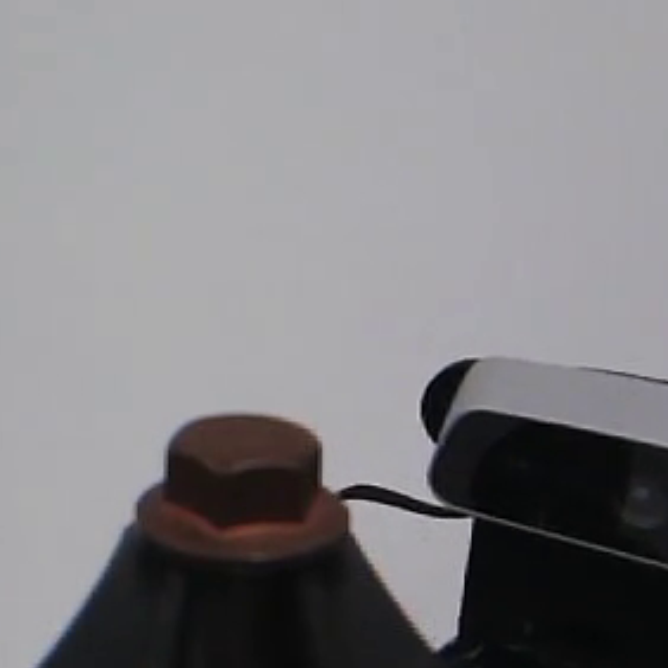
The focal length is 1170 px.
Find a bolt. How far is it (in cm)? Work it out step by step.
Location: (242, 479)
Endpoints: (164, 471), (320, 471)
Apparent size = 320 - 164 = 156 px
Actual size ≈ 1.5 cm
Distance from the camera = focal length * actual size / apparent size = 1170 * 1.5 / 156 = 11.2 cm
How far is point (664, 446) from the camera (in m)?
0.182
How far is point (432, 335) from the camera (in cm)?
63.8
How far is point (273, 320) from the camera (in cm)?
65.6
